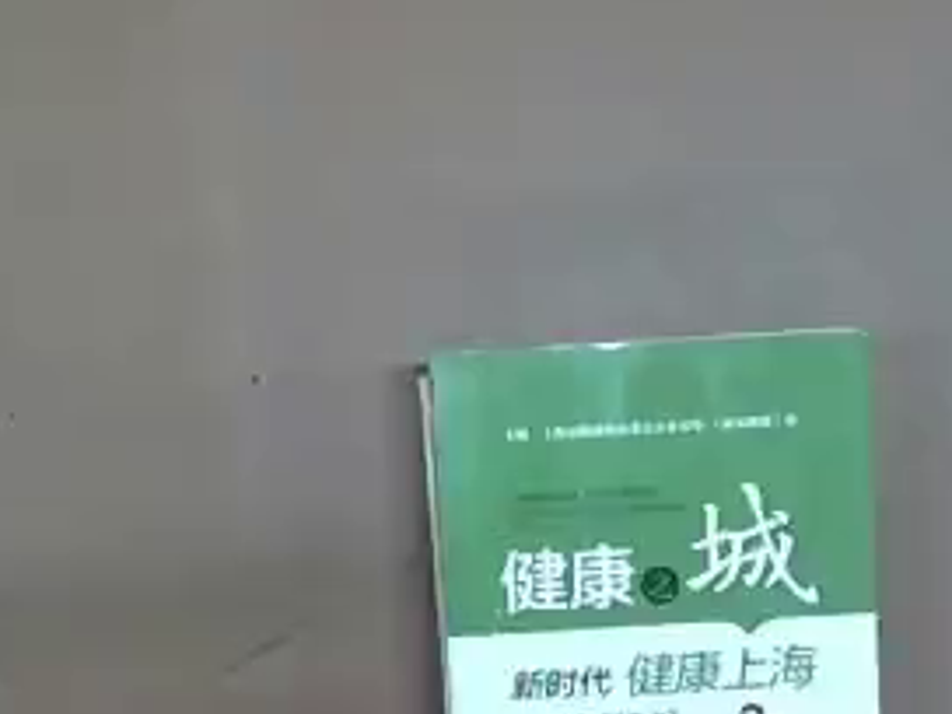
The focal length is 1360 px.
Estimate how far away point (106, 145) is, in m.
0.567
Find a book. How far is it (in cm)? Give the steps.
Position in the image: (652, 505)
Edges: (442, 647), (876, 629)
Apparent size = sqrt((876 - 442)**2 + (647 - 629)**2) = 434 px
Actual size ~ 17.4 cm
Distance from the camera = focal length * actual size / apparent size = 1360 * 17.4 / 434 = 54.5 cm
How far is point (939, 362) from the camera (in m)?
0.577
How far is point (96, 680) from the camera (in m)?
0.579
